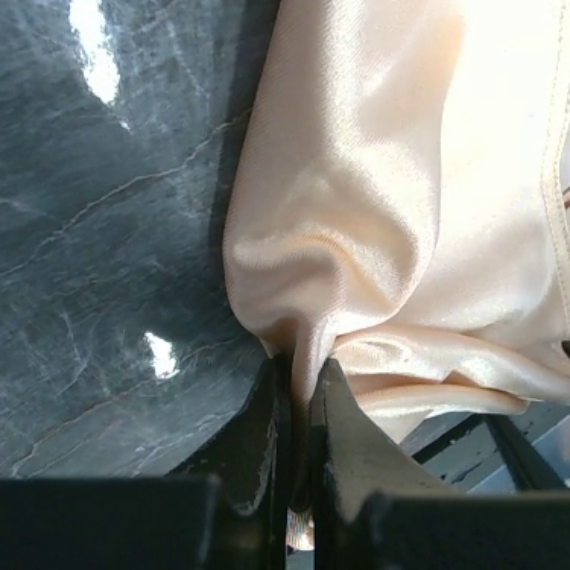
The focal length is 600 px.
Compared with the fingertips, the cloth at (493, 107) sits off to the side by 0.048 metres to the right.
